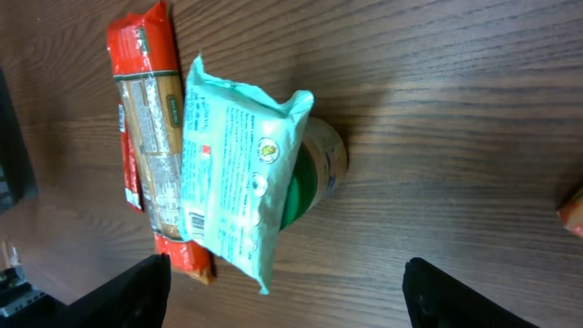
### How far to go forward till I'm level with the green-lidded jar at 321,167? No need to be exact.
10 centimetres.

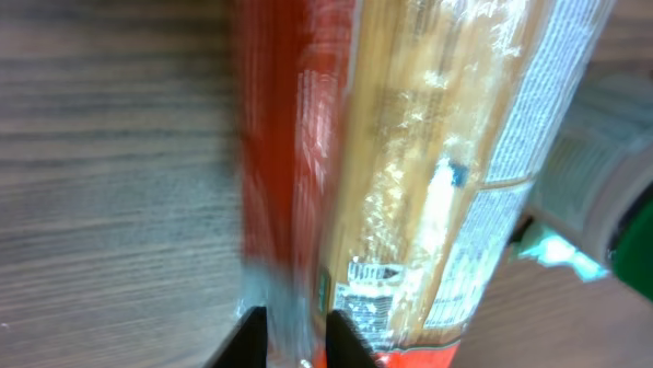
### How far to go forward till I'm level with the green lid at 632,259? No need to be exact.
2 centimetres.

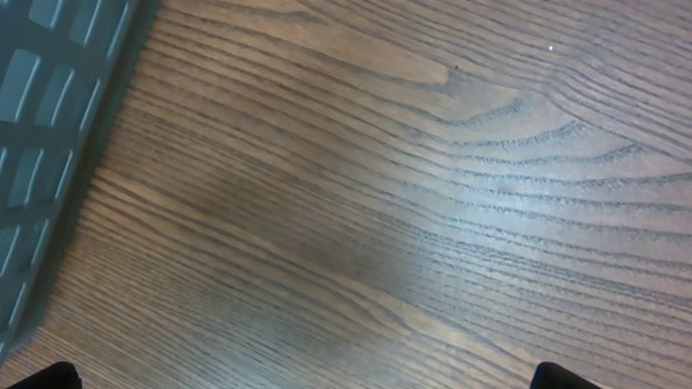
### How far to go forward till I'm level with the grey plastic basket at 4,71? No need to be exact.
8 centimetres.

